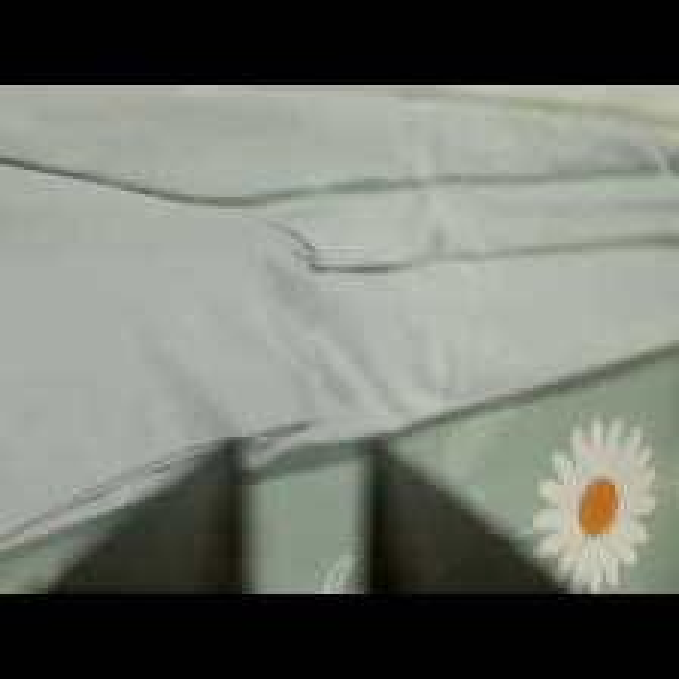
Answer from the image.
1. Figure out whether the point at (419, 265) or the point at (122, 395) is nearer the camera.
the point at (122, 395)
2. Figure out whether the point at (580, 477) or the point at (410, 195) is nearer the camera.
the point at (410, 195)
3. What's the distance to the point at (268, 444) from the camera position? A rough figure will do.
14 inches
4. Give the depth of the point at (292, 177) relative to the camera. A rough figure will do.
13 inches
